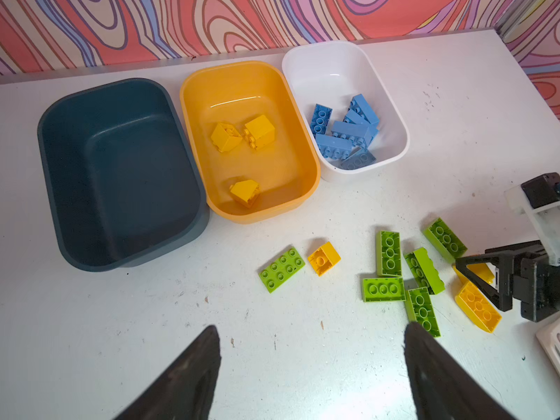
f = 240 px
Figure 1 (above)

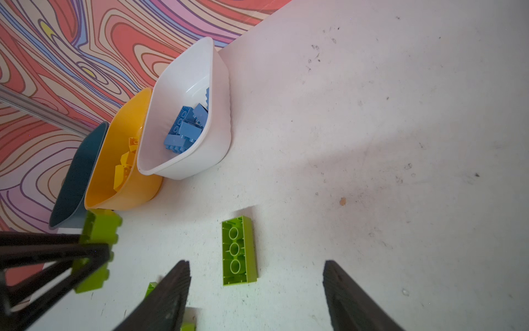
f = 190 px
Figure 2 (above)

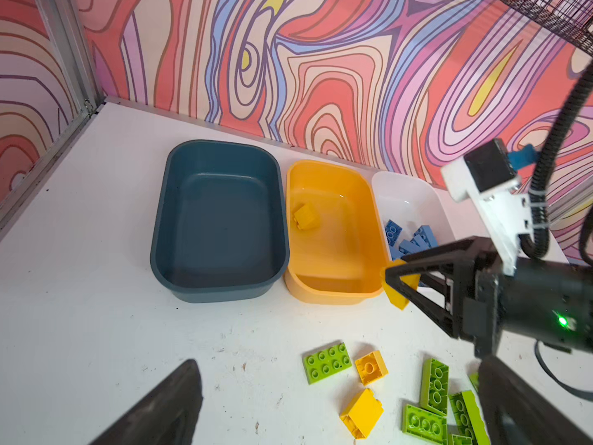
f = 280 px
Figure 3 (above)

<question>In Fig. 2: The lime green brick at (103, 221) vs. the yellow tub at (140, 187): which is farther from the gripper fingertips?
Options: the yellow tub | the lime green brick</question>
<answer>the yellow tub</answer>
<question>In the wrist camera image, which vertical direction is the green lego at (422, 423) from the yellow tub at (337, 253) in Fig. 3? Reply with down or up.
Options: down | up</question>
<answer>down</answer>
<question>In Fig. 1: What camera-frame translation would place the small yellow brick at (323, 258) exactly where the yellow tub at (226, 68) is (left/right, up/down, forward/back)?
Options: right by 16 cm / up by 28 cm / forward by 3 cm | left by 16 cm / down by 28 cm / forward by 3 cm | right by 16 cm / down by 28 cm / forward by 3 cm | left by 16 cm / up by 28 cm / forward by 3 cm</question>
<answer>left by 16 cm / up by 28 cm / forward by 3 cm</answer>
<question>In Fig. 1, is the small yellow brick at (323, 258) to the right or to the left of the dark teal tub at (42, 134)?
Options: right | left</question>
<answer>right</answer>
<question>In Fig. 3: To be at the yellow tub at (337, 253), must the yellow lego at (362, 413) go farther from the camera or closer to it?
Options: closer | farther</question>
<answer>farther</answer>
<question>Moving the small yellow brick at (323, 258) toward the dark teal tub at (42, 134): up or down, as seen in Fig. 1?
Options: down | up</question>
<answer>up</answer>
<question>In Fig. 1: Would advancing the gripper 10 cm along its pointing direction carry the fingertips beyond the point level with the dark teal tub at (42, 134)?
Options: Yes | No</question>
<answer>No</answer>
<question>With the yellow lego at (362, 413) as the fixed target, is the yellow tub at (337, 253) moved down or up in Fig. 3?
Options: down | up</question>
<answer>down</answer>
